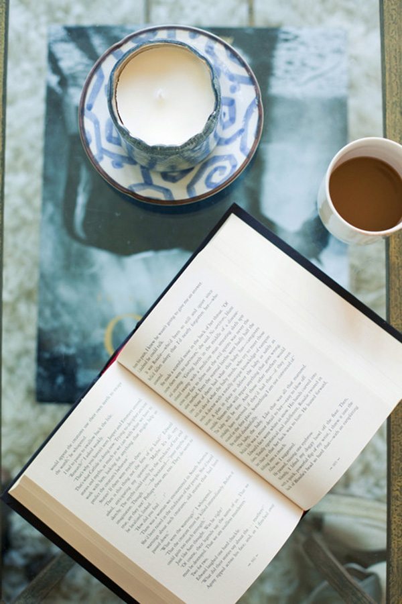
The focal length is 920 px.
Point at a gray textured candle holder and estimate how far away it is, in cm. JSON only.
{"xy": [162, 150], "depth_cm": 68.5}
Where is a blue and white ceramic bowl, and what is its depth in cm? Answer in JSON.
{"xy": [227, 132], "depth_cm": 74.0}
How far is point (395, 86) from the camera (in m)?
0.778
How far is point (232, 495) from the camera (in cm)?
72.4
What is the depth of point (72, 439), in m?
0.720
